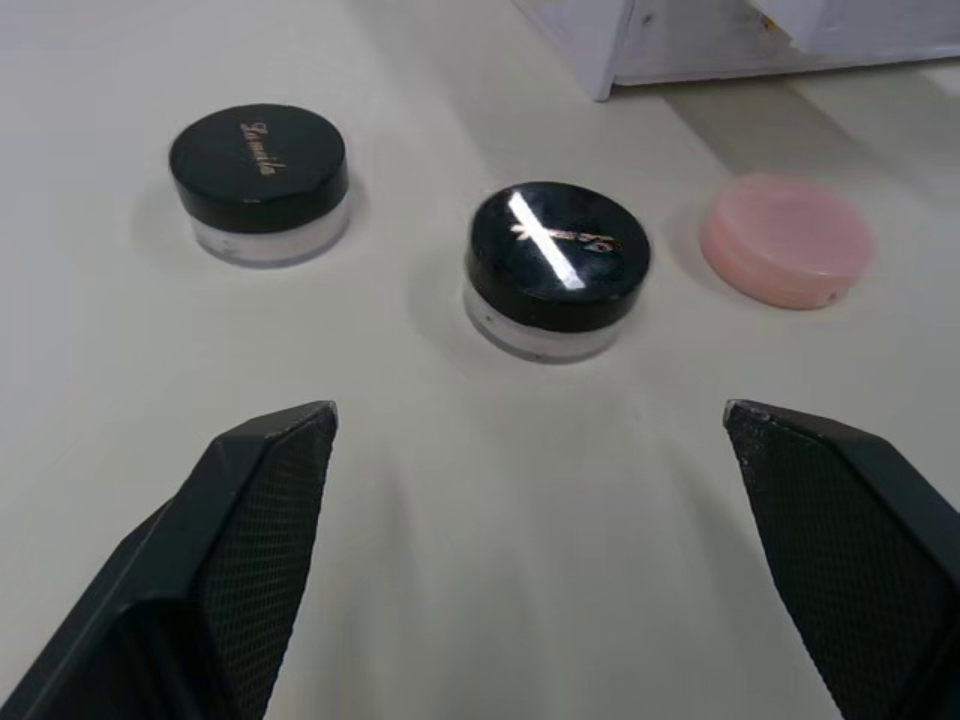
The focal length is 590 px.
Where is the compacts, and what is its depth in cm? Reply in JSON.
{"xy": [555, 267], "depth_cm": 15.9}
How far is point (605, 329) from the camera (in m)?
0.165
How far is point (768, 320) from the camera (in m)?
0.191
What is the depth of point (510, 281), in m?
0.156
